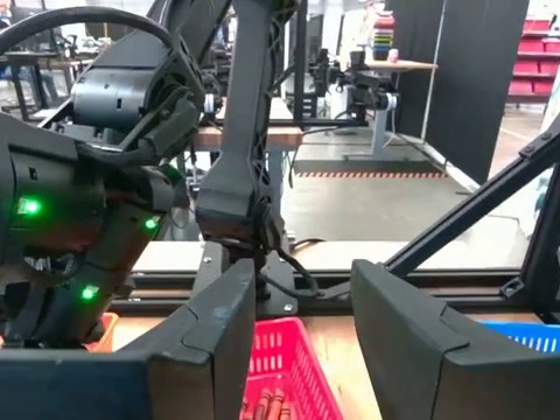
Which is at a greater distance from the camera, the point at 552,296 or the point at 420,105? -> point at 420,105
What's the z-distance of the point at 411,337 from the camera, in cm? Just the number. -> 6.9
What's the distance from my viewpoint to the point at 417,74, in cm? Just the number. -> 401.6
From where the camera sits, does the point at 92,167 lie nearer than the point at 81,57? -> Yes.
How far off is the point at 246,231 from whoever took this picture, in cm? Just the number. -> 39.6
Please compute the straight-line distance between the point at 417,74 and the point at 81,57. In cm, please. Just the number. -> 437.3
